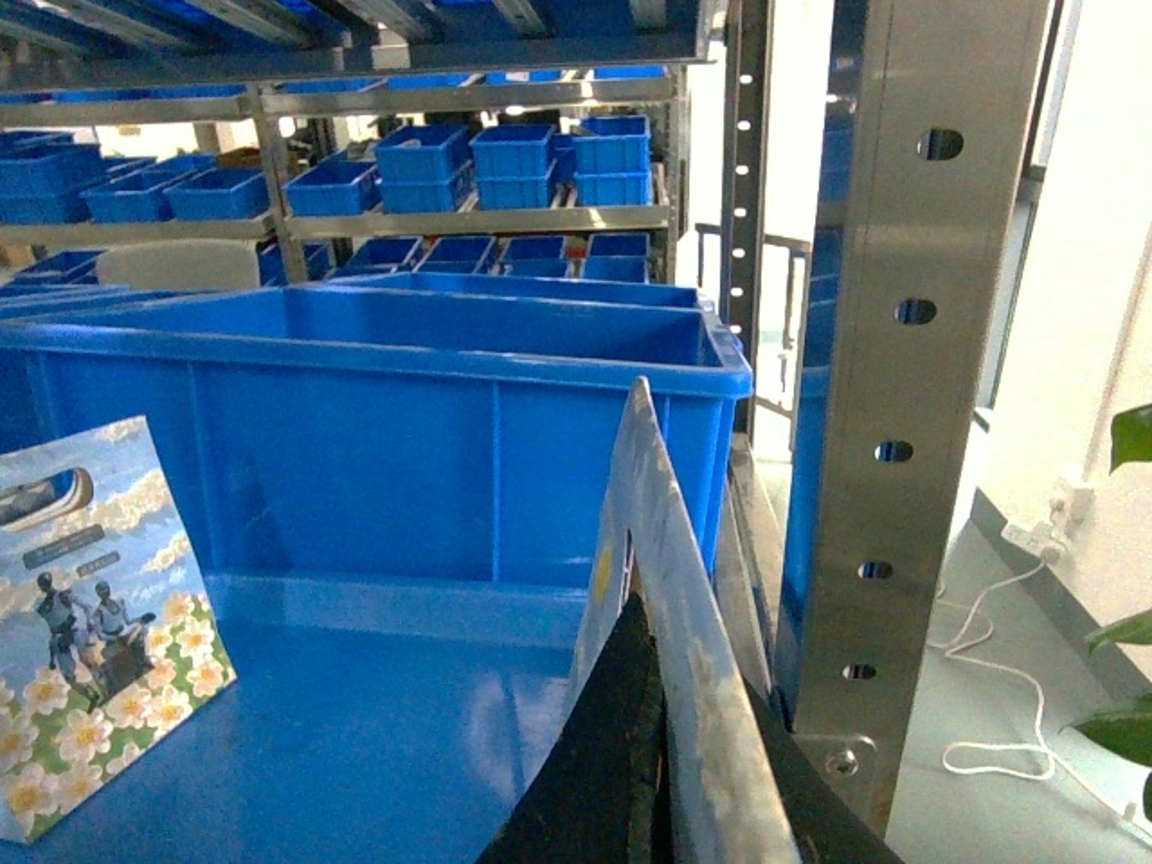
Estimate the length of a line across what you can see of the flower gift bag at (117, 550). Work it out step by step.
Physical size ≈ 16.4 cm
Edge pixels: (117, 423), (117, 773)
Apparent size = 773 - 423 = 350 px
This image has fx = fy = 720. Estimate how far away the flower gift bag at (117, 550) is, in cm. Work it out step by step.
Depth = focal length × physical size / apparent size = 720 × 16.4 / 350 = 33.7 cm
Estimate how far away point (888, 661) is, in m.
0.290
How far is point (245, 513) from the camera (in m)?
0.462
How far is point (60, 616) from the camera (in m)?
0.322
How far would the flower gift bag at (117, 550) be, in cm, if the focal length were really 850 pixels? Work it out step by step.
Depth = focal length × physical size / apparent size = 850 × 16.4 / 350 = 39.8 cm
